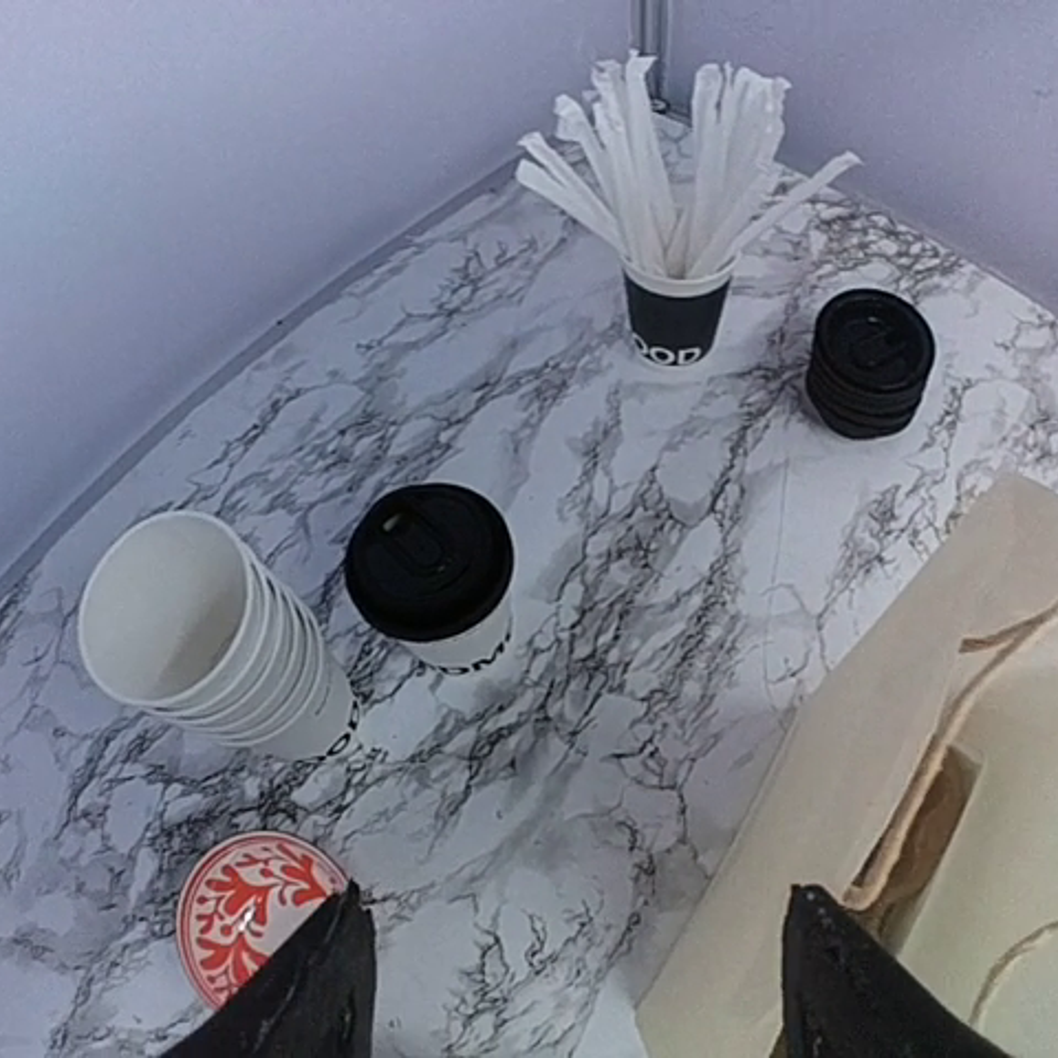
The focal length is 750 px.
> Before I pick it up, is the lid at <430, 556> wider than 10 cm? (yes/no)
No
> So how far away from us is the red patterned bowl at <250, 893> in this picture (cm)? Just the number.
38.0
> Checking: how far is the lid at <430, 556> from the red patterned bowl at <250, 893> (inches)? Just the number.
9.2
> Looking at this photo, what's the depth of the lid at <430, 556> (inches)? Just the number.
14.6
